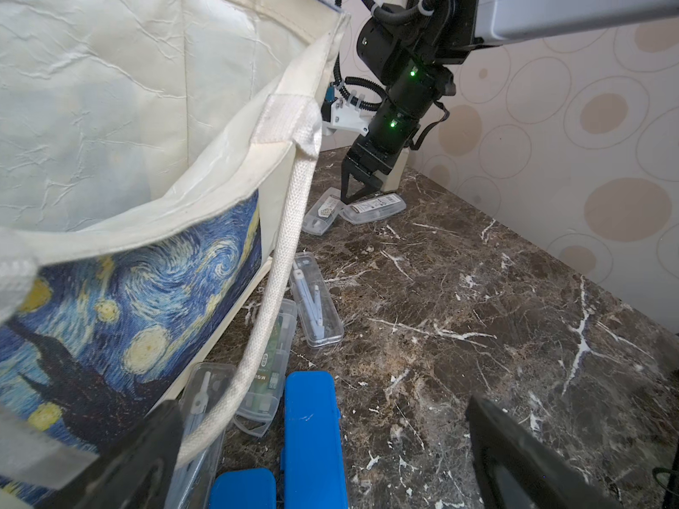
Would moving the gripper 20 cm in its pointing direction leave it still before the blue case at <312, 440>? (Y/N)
N.
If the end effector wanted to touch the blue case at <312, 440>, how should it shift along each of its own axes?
1.0 cm left, then 16.1 cm down, then 9.1 cm forward.
